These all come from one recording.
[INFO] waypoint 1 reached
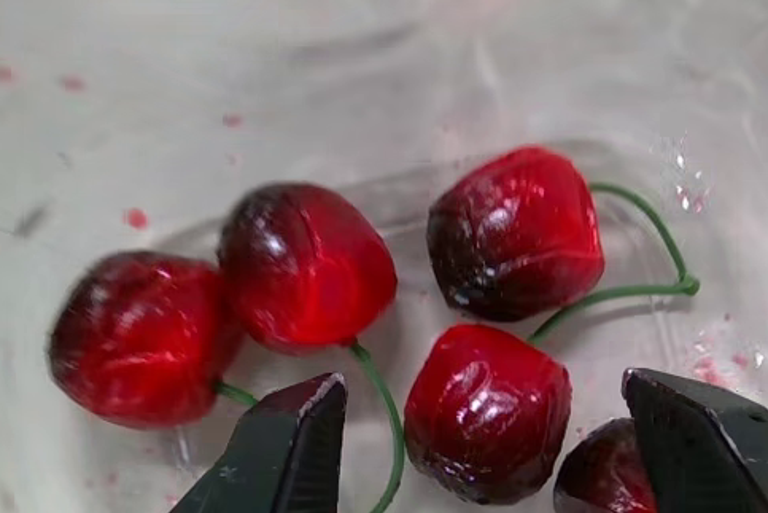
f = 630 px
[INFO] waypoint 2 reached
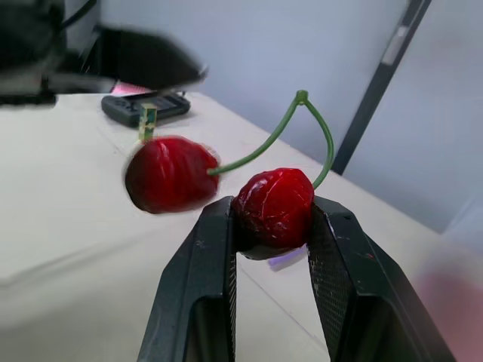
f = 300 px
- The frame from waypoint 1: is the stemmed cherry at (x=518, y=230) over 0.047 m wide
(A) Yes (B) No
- B
